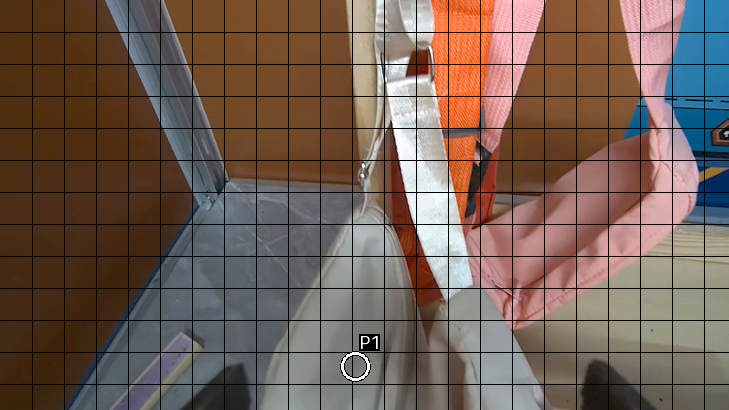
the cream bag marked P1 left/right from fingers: Left by 4.6 centimeters.
